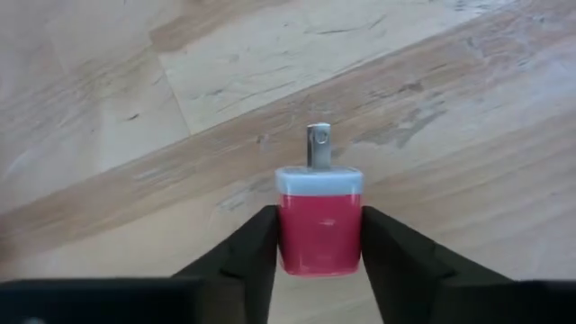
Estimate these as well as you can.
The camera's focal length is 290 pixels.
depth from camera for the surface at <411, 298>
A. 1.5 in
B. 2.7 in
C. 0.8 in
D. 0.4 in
B
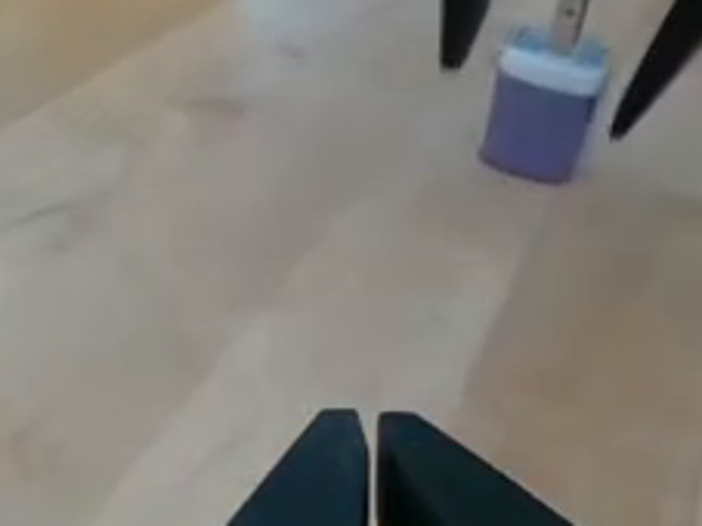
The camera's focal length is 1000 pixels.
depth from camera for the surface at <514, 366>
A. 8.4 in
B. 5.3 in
A
